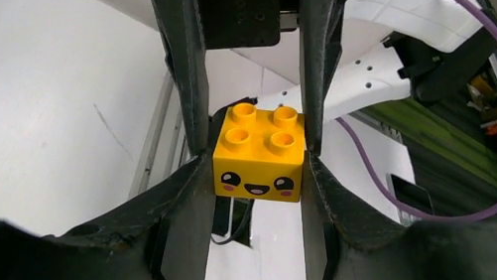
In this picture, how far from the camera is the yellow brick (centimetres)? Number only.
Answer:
13.8
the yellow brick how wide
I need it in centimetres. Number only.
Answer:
3.2
